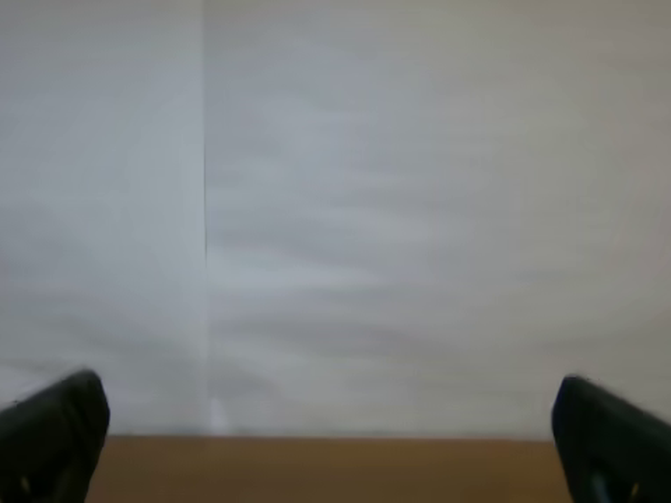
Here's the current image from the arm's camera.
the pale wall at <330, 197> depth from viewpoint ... 62.6 centimetres
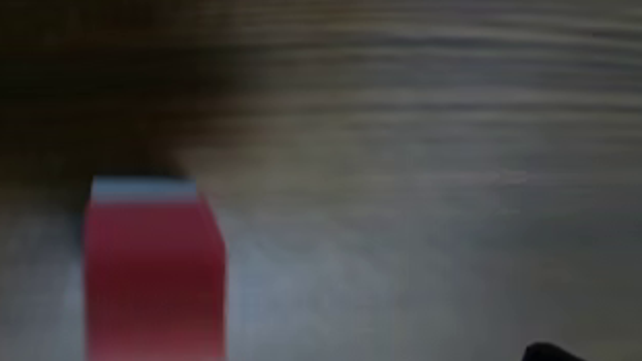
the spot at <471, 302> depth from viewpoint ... 20.3 centimetres
